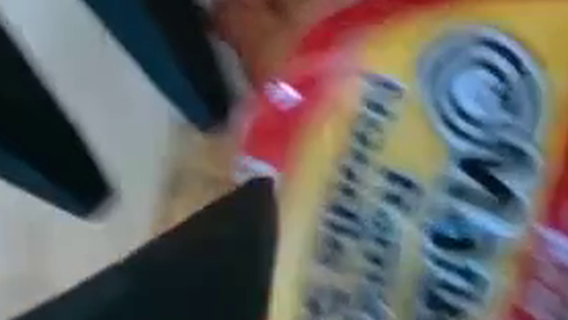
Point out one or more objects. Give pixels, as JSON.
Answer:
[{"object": "packet", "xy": [445, 245]}]

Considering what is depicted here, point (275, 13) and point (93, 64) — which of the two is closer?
point (275, 13)

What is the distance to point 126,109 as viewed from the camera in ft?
0.72

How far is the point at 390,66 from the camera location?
0.11 meters

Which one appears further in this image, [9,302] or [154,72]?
[9,302]

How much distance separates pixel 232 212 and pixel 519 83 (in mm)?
47

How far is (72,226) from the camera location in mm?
237

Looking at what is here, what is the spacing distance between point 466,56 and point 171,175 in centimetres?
11.8

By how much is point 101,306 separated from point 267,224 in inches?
1.36

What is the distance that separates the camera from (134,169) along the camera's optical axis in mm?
216

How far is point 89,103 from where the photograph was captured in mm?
230

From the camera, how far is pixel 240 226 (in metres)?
0.09

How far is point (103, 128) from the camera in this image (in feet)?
0.74

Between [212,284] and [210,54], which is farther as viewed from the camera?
[210,54]

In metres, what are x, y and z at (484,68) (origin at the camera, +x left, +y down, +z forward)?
(-0.032, -0.014, 0.102)

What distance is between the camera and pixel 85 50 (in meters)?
0.23

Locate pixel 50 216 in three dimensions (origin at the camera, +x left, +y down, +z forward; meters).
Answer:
(0.079, 0.019, 0.244)
